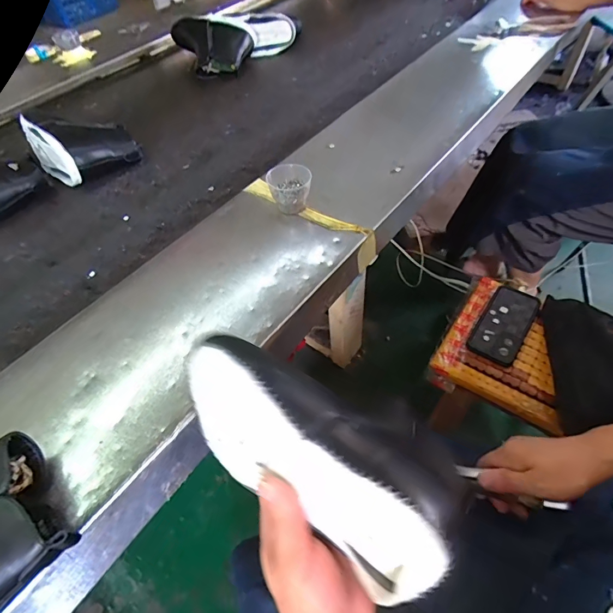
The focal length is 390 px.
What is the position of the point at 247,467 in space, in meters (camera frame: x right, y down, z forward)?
(-0.044, 0.121, 0.293)

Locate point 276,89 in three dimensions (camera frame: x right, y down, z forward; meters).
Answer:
(-0.070, -0.510, 0.910)

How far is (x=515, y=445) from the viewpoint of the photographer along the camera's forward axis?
43.6 centimetres

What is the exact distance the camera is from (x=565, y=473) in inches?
15.32

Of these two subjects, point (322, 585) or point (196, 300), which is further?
point (196, 300)

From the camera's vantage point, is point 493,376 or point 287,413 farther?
point 493,376

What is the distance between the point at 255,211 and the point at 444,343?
0.404m

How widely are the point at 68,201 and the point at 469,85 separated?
81.6 cm

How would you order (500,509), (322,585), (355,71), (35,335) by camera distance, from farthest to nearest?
(355,71)
(35,335)
(500,509)
(322,585)

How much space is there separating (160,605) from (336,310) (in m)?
0.776

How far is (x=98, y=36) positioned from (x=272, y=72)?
0.803 metres

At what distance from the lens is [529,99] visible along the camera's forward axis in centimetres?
226.9

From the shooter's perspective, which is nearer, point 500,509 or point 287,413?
point 287,413

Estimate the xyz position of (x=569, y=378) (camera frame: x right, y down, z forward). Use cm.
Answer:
(41.8, 11.5, 61.7)

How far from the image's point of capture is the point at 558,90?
89.31 inches

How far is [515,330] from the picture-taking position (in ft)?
2.220

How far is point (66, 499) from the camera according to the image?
0.358m

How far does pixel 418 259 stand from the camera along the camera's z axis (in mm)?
1002

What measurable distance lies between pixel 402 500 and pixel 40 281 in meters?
0.597

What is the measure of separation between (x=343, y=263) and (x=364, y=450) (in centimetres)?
27.5

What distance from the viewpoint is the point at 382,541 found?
256 millimetres

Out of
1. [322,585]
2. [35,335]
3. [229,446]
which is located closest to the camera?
[322,585]

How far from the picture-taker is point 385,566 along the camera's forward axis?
25.6cm
